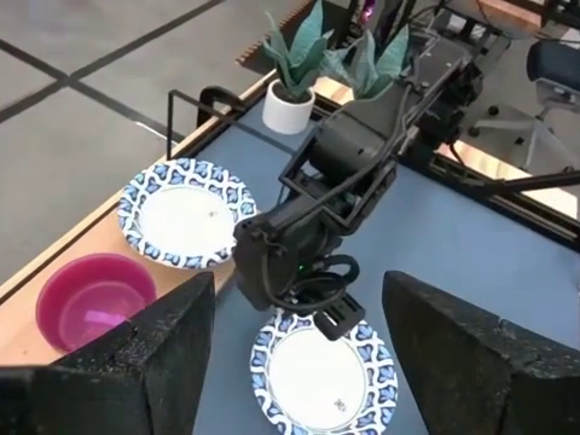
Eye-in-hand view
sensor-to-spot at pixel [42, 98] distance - 179 cm.
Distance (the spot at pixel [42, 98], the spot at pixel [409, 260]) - 189 cm.
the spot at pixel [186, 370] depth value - 8 cm.
